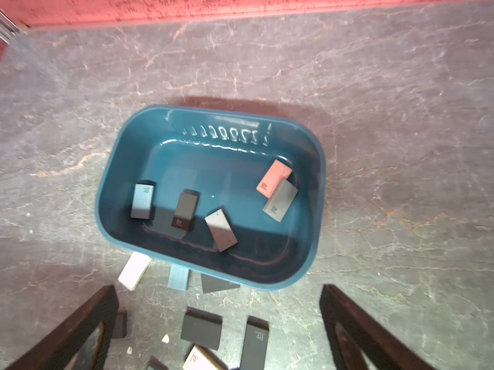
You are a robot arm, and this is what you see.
> How far is it from the fingertips to the salmon eraser at 280,171?
197 millimetres
> Estimate how far the blue-grey eraser at 144,190 sits to the left or right of the gripper tips.
left: 105 millimetres
> Left or right of the gripper: the pale grey eraser at 278,204?
right
> Question for the scene: gripper goes 100 millimetres ahead in its facing direction — is the blue-grey eraser at 144,190 still beyond it?
yes
> How far ahead of the fingertips, along the gripper's axis, is the pale grey eraser at 278,204?
149 millimetres
